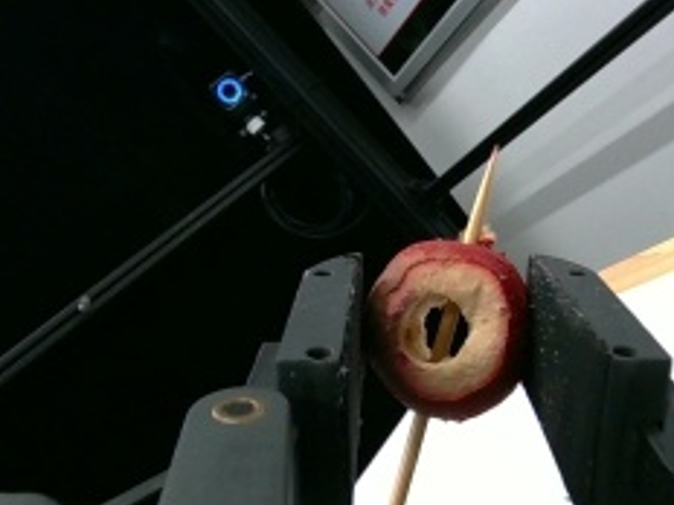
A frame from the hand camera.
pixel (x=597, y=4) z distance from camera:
1.3 m.
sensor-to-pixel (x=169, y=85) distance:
1.5 m.
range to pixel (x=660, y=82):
1.3 m.
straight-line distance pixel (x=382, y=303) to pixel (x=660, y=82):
1.4 m.
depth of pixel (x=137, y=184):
1.4 m.
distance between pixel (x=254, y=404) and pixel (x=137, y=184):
1.4 m.
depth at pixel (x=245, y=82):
1.5 m.
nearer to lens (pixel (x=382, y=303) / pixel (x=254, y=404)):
Pixel (x=254, y=404).
